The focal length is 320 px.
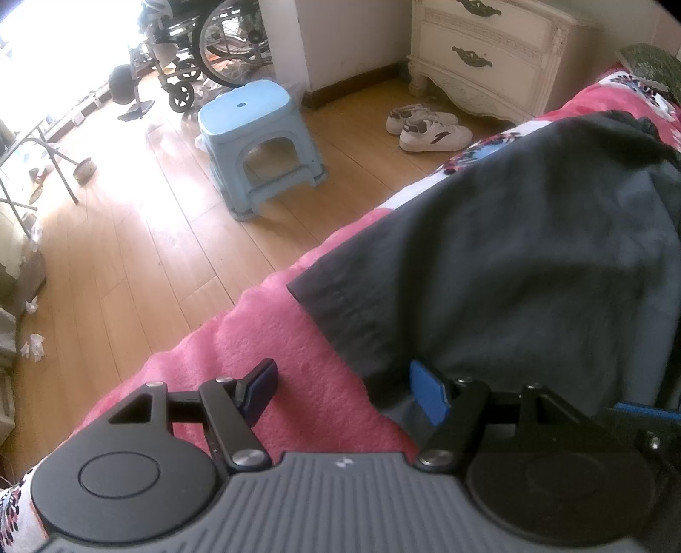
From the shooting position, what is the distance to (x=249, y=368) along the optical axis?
6.83 inches

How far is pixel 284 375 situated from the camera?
0.551ft

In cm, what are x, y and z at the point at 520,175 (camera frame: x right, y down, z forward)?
(12.5, -8.1, 19.0)

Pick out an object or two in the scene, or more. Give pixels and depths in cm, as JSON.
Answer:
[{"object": "pink fleece blanket", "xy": [264, 332], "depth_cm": 18.4}, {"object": "light blue stool", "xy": [256, 141], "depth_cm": 70.7}, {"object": "cream dresser", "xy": [490, 55], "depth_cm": 69.1}, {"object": "dark grey garment", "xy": [511, 255], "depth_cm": 16.3}, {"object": "wheelchair", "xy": [213, 43], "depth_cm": 105.2}]

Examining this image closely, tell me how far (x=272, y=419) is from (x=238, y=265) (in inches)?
27.62

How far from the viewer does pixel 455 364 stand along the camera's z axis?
0.501ft

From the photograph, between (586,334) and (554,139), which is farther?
(554,139)

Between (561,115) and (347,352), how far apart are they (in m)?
0.38

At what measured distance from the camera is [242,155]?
2.369ft

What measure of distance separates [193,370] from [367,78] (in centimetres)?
131.3

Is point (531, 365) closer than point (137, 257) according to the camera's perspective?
Yes

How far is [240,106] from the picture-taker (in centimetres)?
70.4

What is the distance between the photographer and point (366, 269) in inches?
6.92

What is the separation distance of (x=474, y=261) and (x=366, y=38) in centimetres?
121.4

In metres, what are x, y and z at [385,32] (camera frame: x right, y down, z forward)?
(0.164, -1.009, 0.939)

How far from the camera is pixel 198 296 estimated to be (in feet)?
2.54

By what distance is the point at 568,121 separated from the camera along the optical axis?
215mm
